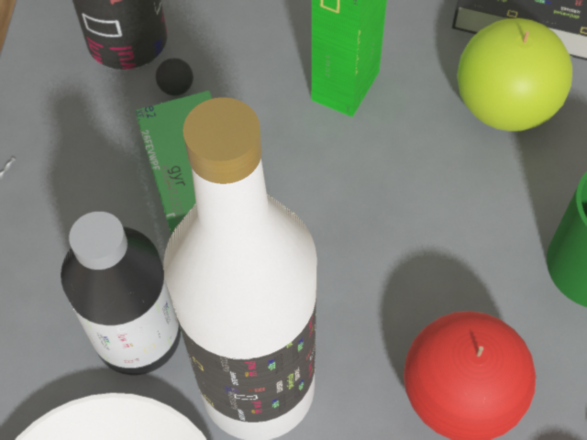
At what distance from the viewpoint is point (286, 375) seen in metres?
0.52

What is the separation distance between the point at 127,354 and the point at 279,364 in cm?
14.0

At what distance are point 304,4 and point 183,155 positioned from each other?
0.20 meters

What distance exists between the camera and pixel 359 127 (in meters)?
0.73

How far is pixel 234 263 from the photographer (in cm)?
42.5

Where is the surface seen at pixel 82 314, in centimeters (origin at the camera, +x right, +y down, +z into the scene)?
(-12.5, 5.6, 55.9)

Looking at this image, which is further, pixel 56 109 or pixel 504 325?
pixel 56 109

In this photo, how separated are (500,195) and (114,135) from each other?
0.975 feet

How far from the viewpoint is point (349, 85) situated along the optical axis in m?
0.70

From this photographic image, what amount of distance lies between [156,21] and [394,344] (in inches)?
12.18

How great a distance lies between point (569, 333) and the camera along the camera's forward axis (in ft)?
2.12

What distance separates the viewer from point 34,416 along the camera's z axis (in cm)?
62.3

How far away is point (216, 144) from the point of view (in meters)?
0.36

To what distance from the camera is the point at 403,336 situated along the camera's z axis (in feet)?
2.12

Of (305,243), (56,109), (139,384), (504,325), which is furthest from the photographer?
(56,109)

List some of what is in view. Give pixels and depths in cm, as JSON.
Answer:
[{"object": "ball", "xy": [174, 76], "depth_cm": 72.5}]

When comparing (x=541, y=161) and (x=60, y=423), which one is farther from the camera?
(x=541, y=161)

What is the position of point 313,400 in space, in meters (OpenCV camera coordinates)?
(0.013, 0.119, 0.626)
